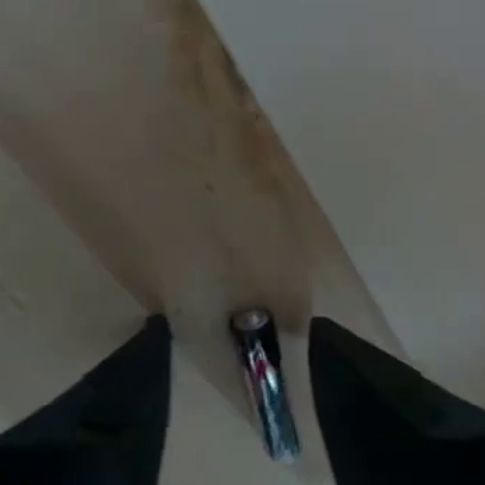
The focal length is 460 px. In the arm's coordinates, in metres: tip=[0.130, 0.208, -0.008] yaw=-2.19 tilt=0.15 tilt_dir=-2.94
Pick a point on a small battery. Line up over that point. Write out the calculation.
Small battery: at (252, 325)
Going straight down, the gripper lands at: (236, 332)
Error right in the image ~ 0.003 m
Error up in the image ~ 0.003 m
Image right, in the arm's axes = (cos(yaw), sin(yaw)) = (cos(-2.19), sin(-2.19)) = (-0.580, -0.814)
Image up, in the arm's axes = (-sin(yaw), cos(yaw)) = (0.814, -0.580)
Move = error right * image right + error up * image up = 0.003 * (-0.580, -0.814) + 0.003 * (0.814, -0.580) = (0.001, -0.004) m
Target = tip + move = (0.130, 0.208) + (0.001, -0.004) = (0.131, 0.204) m
Distance to move = sqrt(0.001**2 + (-0.004)**2) = 0.004 m
Lined up to begin with (within 0.02 m)? 0.004 < 0.02, so yes
